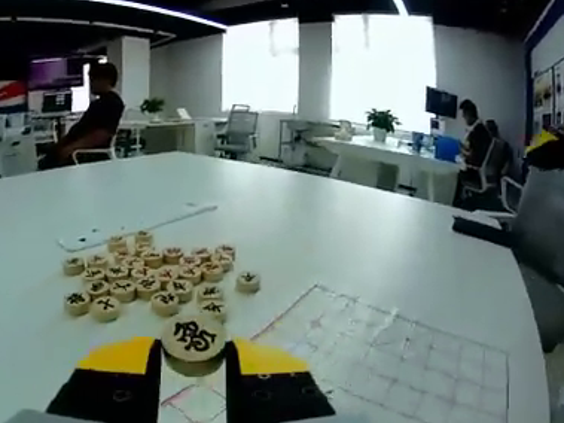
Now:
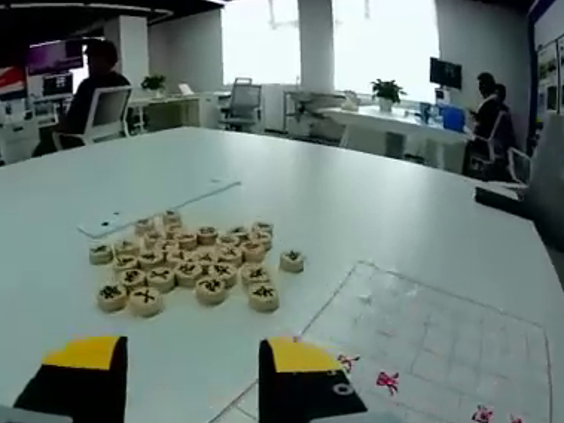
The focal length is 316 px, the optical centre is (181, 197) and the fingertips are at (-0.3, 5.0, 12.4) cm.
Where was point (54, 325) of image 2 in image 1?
[27, 333]
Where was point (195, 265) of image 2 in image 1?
[155, 281]
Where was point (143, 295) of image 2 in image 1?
[104, 303]
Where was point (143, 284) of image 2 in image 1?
[106, 294]
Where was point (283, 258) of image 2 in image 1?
[239, 279]
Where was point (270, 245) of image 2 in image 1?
[230, 266]
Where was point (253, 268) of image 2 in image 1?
[208, 287]
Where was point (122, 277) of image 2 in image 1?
[88, 287]
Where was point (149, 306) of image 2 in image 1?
[108, 313]
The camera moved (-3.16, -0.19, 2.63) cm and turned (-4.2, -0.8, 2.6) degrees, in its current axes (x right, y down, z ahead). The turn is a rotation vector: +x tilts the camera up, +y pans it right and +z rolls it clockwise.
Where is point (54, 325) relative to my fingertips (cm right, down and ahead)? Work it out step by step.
In image 1: (27, 333)
Lens distortion: too large to triangulate
Depth ≈ 23.3 cm
Right of the camera ≈ -10.6 cm
Down from the camera ≈ 10.6 cm
Offset = (right, down, depth) - fingertips = (-10.6, 10.6, 23.3) - (-0.3, 5.0, 12.4) = (-10.3, 5.6, 10.9) cm
Is that point where the fingertips would close? no
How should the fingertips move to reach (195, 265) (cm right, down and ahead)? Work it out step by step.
In image 1: (155, 281)
Lens distortion: small
With the camera's turn undone = (155, 281) rotated by (4.2, 0.8, -2.6) degrees = (163, 258)
Disparity in x = 163 - 195 = -32 px
Pixels from centre = 163 - 181 = -18 px
Depth = (focal length * move right - pixels from centre * move ahead) / disparity = (316 * (-3.16) - (-18) * 2.63) / (-32) = (-998.56 - (-47.34)) / (-32) = -951.22 / (-32) = 29.7 cm
Right of the camera = (x - centre x) * depth / focal length = (195 - 181) * 29.7 / 316 = 1.3 cm
Down from the camera = (y - centre y) * depth / focal length = (265 - 197) * 29.7 / 316 = 6.4 cm
Offset = (right, down, depth) - fingertips = (1.3, 6.4, 29.7) - (-0.3, 5.0, 12.4) = (1.6, 1.4, 17.3) cm
Is that point where the fingertips would close? no
